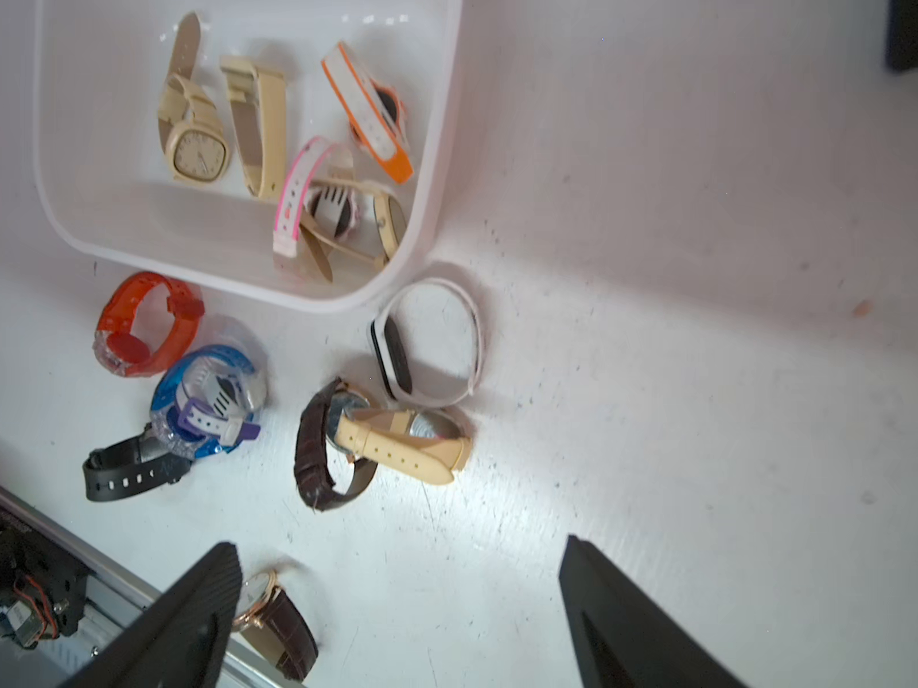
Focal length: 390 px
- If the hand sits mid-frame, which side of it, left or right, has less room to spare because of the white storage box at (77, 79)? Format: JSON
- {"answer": "left"}
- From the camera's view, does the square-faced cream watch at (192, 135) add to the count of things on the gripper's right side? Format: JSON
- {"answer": "no"}
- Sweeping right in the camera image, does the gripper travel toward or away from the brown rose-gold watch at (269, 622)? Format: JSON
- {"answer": "away from"}
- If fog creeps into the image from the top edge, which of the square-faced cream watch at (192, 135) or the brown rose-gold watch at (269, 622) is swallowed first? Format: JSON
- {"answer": "the square-faced cream watch"}
